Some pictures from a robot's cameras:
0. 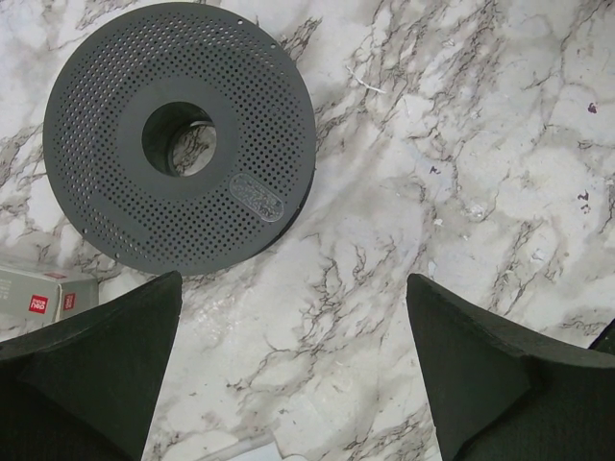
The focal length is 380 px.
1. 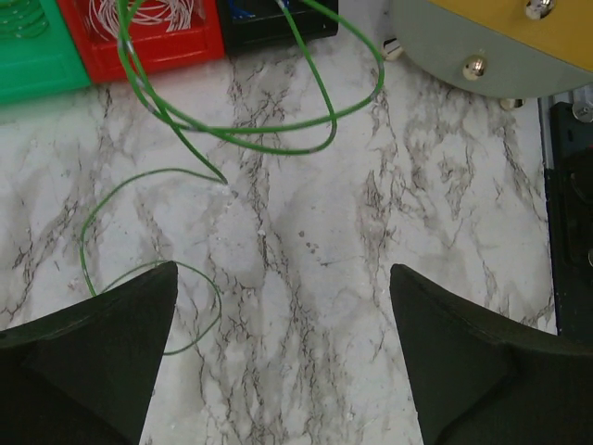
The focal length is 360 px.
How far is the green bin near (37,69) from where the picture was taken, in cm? Relative to the camera, the green bin near (37,69) sits at a depth of 29.4 cm.
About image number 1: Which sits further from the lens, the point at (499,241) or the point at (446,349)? In terms of distance to the camera, between the point at (446,349) and the point at (499,241) the larger belongs to the point at (499,241).
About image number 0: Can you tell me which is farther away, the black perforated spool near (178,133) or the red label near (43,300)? In terms of distance to the camera, between the black perforated spool near (178,133) and the red label near (43,300) the larger belongs to the black perforated spool.
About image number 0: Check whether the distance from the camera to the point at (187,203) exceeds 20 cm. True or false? True
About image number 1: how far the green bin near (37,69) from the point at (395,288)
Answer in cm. The green bin near (37,69) and the point at (395,288) sit about 33.2 cm from each other.
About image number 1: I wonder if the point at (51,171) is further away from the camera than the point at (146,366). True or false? True
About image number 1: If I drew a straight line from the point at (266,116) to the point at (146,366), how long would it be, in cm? distance from the point at (266,116) to the point at (146,366) is roughly 29.6 cm
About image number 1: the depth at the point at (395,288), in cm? Looking through the camera, the point at (395,288) is about 14.1 cm away.
